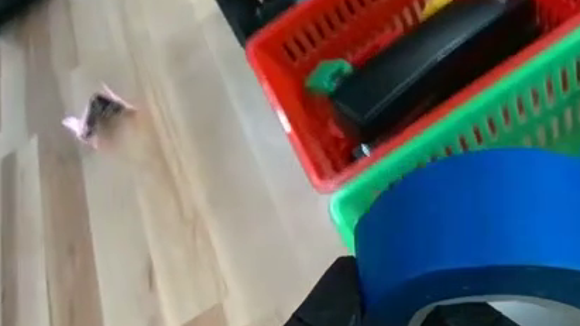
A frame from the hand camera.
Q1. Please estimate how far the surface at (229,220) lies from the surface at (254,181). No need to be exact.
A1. 3 cm.

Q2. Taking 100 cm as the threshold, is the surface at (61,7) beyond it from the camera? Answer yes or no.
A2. No.

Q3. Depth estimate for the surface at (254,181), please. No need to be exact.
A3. 29 cm.

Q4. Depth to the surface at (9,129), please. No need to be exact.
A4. 47 cm.

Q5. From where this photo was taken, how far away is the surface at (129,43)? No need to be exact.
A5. 44 cm.

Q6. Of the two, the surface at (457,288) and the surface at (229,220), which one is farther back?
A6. The surface at (229,220).

